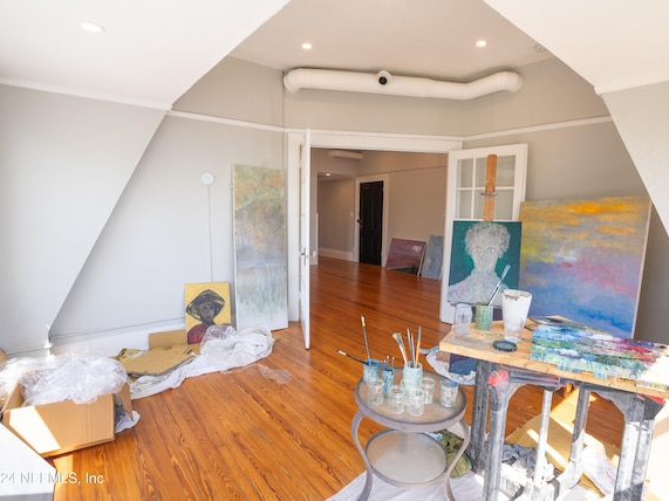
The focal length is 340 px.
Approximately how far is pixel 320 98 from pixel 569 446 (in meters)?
3.79

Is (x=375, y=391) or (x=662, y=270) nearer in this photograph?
(x=375, y=391)

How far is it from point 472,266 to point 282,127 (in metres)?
2.63

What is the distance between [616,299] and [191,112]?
4203mm

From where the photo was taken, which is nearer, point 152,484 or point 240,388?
point 152,484

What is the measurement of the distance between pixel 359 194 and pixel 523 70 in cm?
565

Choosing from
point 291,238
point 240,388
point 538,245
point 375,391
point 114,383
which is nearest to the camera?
point 375,391

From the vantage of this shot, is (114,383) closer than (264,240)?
Yes

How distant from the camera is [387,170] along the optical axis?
8138mm

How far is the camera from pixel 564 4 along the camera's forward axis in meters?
1.29

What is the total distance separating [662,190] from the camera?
1717mm

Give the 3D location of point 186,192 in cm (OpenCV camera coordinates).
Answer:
(-145, -57, 346)

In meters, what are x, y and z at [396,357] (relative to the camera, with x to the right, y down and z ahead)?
(0.60, 1.03, 3.28)

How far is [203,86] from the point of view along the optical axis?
3417 millimetres

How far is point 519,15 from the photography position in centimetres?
142

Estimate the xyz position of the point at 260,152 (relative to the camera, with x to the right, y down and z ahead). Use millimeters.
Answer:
(-801, -1075, 3808)

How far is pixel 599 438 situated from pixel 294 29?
380 cm

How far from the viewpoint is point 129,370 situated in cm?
289

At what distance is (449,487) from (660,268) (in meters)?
2.81

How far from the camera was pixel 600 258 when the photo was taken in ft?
9.58

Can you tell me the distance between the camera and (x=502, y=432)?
1.43 metres

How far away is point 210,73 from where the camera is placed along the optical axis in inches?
136

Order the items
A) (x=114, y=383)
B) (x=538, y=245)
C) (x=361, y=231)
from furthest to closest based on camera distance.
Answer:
1. (x=361, y=231)
2. (x=538, y=245)
3. (x=114, y=383)
